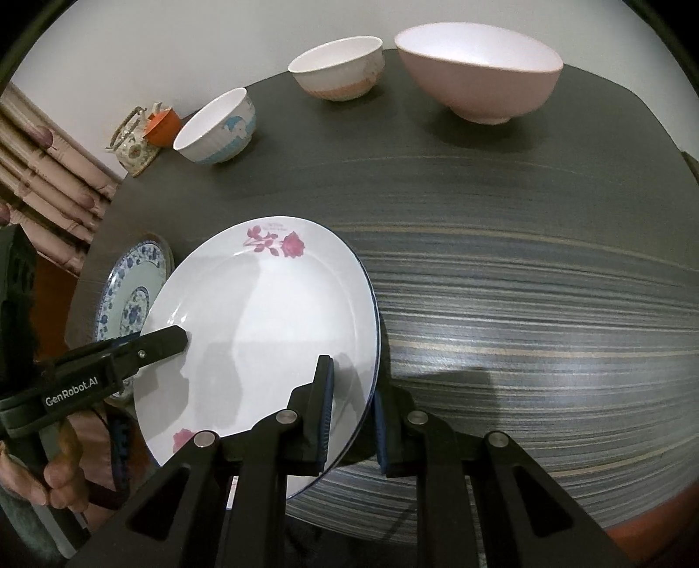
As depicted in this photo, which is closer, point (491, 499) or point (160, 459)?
point (491, 499)

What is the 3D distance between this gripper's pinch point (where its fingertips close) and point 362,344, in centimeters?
1.7

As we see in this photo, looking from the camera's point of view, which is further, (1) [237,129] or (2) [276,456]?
(1) [237,129]

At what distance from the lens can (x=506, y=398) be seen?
124 mm

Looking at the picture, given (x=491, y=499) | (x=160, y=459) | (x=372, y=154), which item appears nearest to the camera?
(x=491, y=499)

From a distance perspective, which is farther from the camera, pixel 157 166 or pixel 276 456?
pixel 157 166

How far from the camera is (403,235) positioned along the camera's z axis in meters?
0.177

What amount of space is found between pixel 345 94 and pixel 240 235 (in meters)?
0.210

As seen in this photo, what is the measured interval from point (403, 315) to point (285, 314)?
7.1 centimetres

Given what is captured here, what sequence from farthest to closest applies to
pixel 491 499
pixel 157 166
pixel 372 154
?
1. pixel 157 166
2. pixel 372 154
3. pixel 491 499

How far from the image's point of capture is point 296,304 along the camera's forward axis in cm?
15.6

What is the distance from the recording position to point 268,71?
374mm

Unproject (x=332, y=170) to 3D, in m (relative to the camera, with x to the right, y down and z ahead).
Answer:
(-0.013, -0.110, 0.220)

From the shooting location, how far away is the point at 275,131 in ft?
0.917

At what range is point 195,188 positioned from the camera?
0.295 metres

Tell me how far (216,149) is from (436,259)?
0.268m

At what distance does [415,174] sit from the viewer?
193 millimetres

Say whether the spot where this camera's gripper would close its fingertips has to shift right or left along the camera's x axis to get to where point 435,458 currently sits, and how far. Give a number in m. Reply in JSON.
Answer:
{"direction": "right", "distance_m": 0.022}

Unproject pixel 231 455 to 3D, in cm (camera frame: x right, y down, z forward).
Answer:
(-3.4, 4.7, 6.2)

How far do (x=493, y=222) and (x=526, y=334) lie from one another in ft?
0.260

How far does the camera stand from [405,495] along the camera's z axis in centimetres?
12.1

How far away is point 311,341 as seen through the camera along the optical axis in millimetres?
145

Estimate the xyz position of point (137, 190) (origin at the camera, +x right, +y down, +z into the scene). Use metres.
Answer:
(-0.438, -0.218, 0.402)

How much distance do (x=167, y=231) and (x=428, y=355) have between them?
32.9 cm

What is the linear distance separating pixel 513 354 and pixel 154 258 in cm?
33.8

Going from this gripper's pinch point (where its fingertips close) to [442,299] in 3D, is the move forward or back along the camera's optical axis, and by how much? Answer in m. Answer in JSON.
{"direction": "forward", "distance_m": 0.026}

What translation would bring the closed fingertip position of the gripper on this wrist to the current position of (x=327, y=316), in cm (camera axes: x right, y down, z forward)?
(-1.2, -2.4, 1.5)
